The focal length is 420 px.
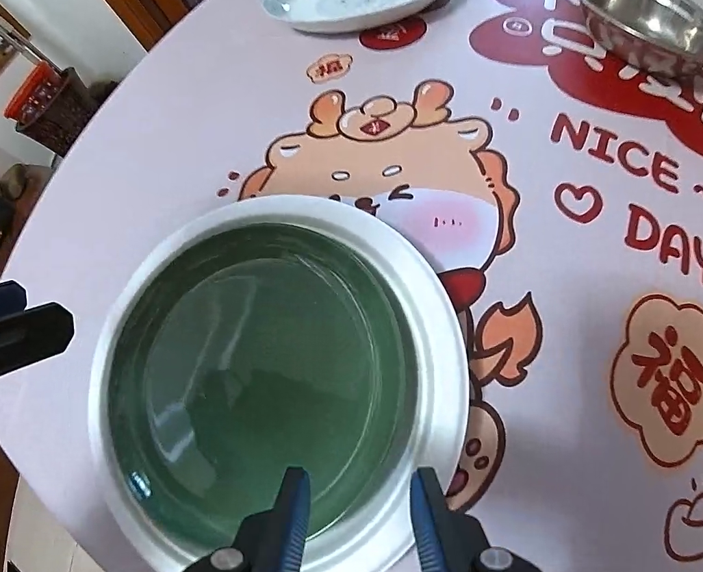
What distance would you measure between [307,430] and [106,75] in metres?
1.600

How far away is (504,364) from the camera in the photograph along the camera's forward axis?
19.2 cm

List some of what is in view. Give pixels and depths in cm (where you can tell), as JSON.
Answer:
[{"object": "larger white plate", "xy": [440, 324], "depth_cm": 18.8}, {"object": "large steel bowl", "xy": [644, 22]}, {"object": "green plate", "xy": [261, 378], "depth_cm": 21.1}]

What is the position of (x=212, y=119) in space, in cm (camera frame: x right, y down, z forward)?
(-11.4, -14.3, 31.8)

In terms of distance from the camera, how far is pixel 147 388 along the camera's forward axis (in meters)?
0.225

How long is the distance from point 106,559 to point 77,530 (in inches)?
1.35

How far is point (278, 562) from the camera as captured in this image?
6.8 centimetres

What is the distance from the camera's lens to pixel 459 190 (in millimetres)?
236

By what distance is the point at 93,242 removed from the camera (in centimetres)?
30.3

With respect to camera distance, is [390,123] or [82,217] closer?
[390,123]

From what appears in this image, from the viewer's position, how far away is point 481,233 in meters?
0.222

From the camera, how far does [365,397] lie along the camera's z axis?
0.193m

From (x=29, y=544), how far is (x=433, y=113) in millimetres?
1829

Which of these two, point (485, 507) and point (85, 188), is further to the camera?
point (85, 188)

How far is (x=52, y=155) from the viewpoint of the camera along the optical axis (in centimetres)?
116.2

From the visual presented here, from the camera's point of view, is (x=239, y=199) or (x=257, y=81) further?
(x=257, y=81)

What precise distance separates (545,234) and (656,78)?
0.686ft

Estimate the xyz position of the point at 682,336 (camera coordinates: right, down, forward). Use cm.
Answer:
(17.8, 1.7, 17.4)
